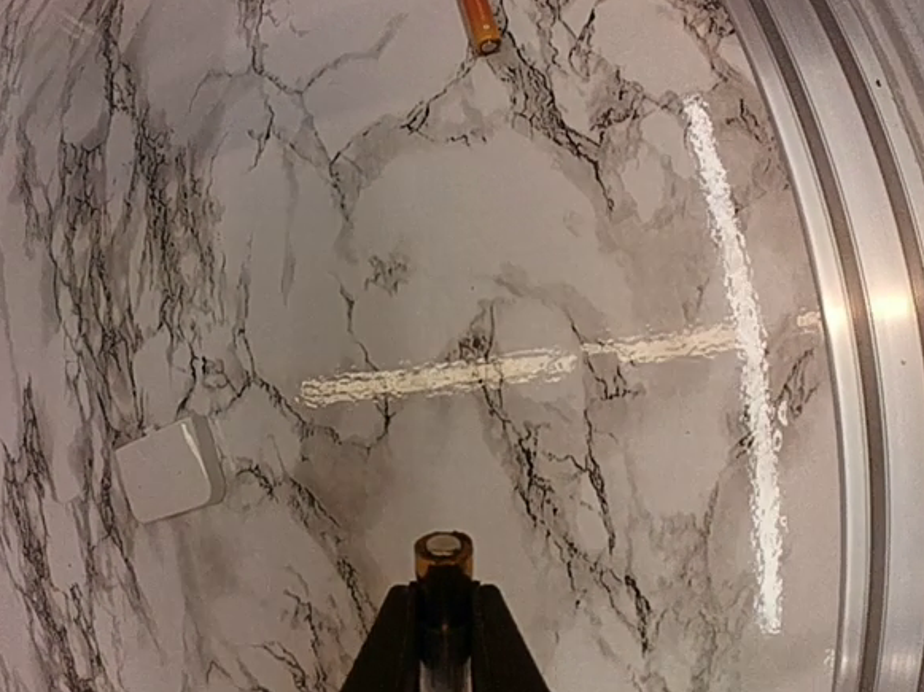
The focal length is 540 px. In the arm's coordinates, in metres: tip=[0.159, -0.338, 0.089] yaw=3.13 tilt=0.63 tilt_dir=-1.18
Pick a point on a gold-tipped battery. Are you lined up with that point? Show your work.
Gold-tipped battery: at (484, 31)
Spot straight below the gripper: (444, 608)
Gap right in the picture ≈ 0.000 m
Gap up in the picture ≈ 0.176 m
Picture right, in the arm's axes = (cos(yaw), sin(yaw)) = (cos(3.13), sin(3.13)) = (-1.000, 0.012)
Picture up, in the arm's axes = (-sin(yaw), cos(yaw)) = (-0.012, -1.000)
Move = gap right × picture right + gap up × picture up = 0.000 × (-1.000, 0.012) + 0.176 × (-0.012, -1.000) = (-0.002, -0.176) m
Target = tip + move = (0.159, -0.338) + (-0.002, -0.176) = (0.157, -0.514) m
Length of the move = √((-0.002)² + (-0.176)²) = 0.176 m
Lined up (within 0.02 m)? 0.176 ≥ 0.02, so no
